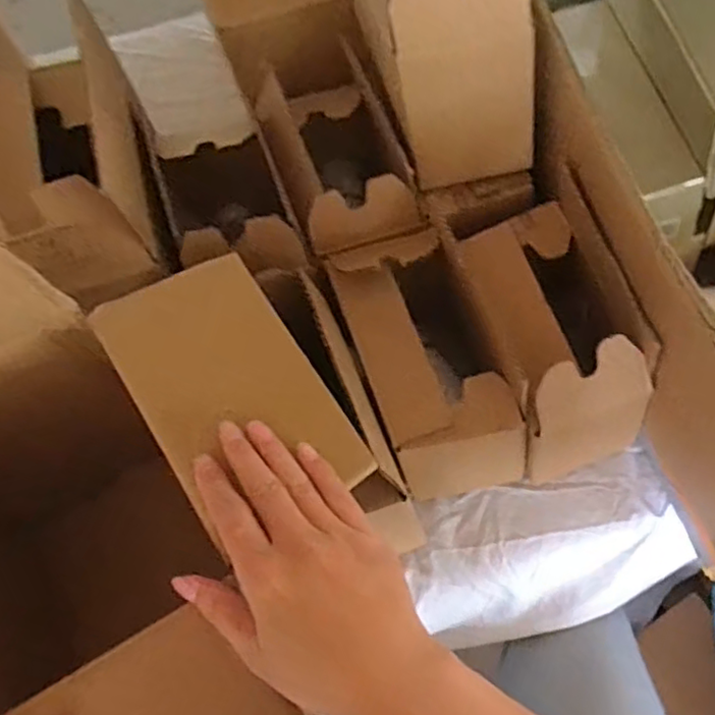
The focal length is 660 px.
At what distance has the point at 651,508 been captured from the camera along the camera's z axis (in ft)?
1.664

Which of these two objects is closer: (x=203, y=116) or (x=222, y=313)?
(x=222, y=313)

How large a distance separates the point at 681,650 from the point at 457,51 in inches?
33.06

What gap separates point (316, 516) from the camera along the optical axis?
1.105ft

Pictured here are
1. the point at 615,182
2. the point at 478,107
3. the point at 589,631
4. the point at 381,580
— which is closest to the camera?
the point at 381,580

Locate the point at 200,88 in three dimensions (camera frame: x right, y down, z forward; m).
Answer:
(-0.176, -0.316, 0.929)

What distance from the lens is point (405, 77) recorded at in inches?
18.83

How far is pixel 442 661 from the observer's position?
28.7 centimetres

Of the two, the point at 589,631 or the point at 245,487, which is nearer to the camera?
the point at 245,487

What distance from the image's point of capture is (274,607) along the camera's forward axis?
0.302 m

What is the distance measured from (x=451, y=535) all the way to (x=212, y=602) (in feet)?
0.816

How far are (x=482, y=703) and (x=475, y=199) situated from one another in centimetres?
40.0

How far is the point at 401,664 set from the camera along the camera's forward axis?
0.286 meters

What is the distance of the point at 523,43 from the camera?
1.528 feet

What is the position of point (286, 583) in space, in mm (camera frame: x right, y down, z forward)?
(-31, 105, 302)

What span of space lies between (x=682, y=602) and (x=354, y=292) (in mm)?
738

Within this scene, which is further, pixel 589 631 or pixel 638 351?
pixel 589 631

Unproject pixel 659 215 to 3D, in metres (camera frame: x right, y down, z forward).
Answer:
(0.207, -0.096, 0.439)

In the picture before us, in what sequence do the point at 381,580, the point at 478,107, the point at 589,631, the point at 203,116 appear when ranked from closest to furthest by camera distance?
1. the point at 381,580
2. the point at 478,107
3. the point at 589,631
4. the point at 203,116

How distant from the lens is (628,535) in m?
0.508

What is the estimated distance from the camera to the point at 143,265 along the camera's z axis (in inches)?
20.22

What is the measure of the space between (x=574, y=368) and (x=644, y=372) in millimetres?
54

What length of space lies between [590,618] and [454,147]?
426 mm
